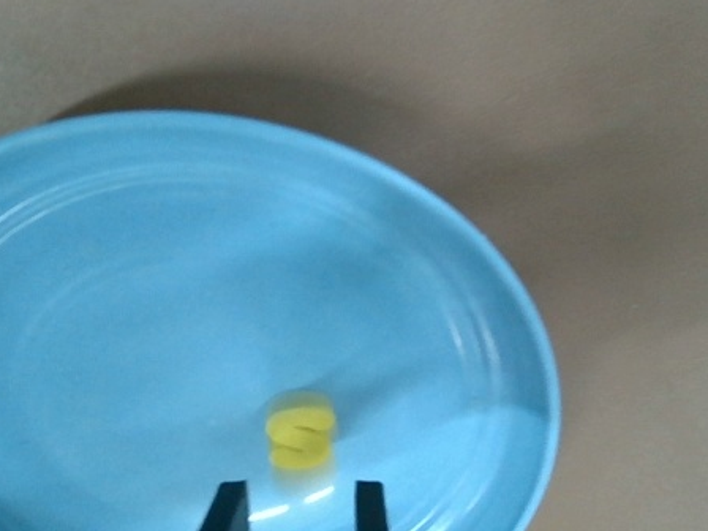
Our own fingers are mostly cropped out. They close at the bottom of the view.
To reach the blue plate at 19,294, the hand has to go left.
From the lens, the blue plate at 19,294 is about 157 millimetres away.
